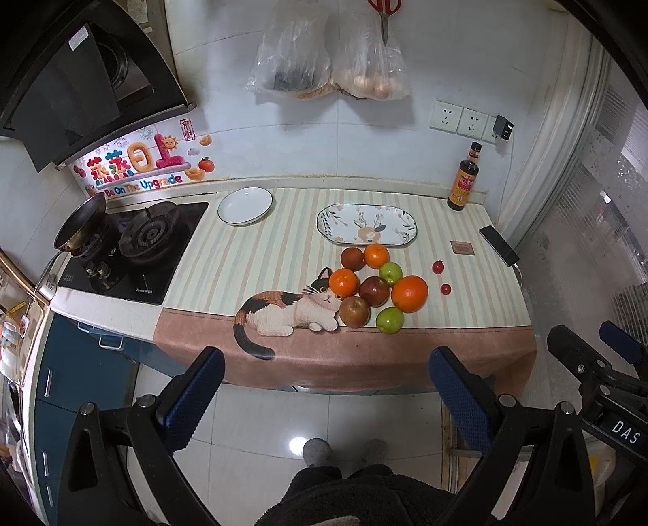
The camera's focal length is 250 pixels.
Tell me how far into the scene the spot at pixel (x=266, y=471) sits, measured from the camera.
roughly 889 mm

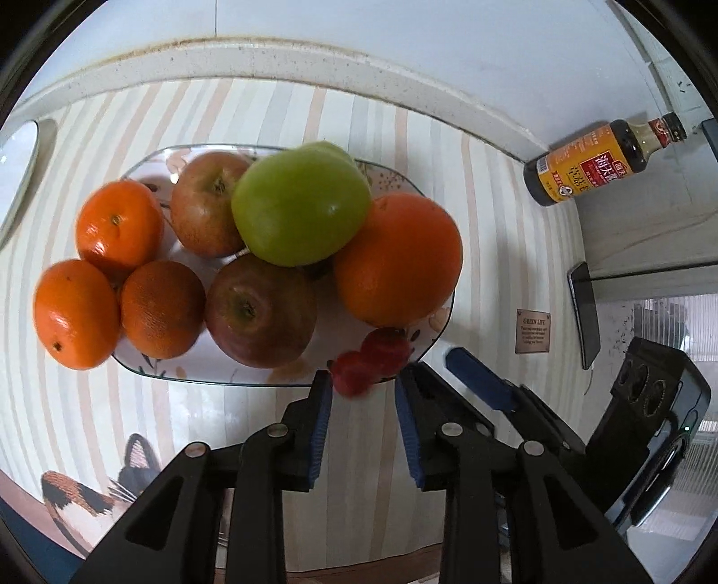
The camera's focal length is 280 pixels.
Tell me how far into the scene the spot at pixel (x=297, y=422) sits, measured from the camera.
roughly 85 mm

